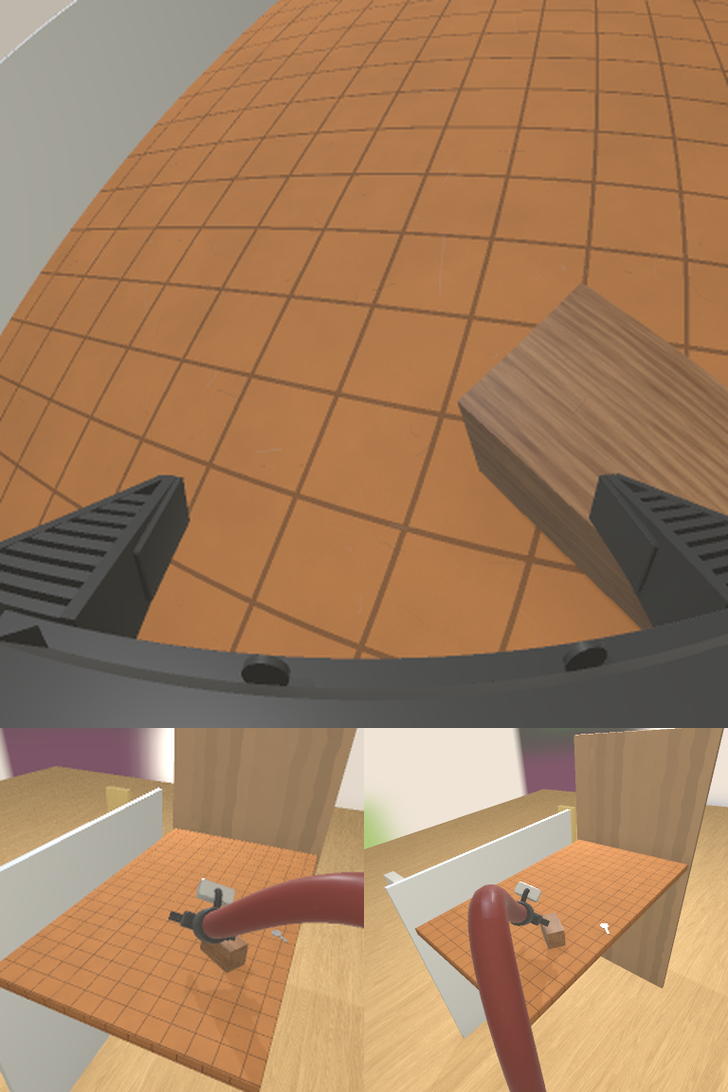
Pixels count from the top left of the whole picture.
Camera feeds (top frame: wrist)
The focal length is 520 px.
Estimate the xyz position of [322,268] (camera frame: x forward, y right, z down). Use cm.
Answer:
(26.9, -2.2, -5.0)

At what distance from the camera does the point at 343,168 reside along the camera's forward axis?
1.018 feet

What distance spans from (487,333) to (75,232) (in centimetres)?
36.3

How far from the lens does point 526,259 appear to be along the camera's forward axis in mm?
232

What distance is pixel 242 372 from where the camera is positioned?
0.249m

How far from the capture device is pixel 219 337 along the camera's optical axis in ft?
0.873

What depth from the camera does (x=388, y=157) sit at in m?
0.303

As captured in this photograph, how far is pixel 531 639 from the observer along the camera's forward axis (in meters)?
0.152

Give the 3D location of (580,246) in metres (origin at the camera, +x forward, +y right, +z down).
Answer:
(0.226, 0.103, -0.055)

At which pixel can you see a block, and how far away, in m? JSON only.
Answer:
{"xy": [630, 424], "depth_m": 0.121}

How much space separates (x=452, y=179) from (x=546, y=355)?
17.0 centimetres

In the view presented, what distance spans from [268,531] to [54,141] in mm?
455

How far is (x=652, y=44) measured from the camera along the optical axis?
295 millimetres

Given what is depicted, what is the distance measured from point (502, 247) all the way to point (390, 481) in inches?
4.87

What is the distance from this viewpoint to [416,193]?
0.278 metres
